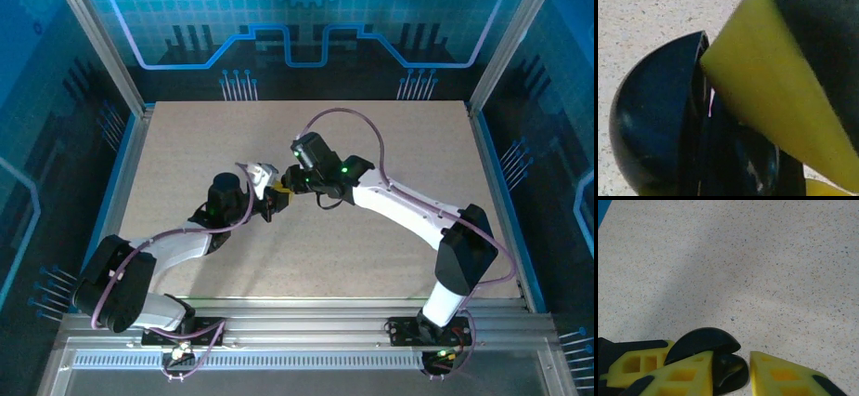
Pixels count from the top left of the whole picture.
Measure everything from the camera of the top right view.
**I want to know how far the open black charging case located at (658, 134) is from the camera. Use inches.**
2.6

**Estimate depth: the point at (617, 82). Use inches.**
12.5

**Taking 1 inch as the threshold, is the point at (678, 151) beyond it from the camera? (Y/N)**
Y.

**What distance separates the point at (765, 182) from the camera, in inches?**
2.6

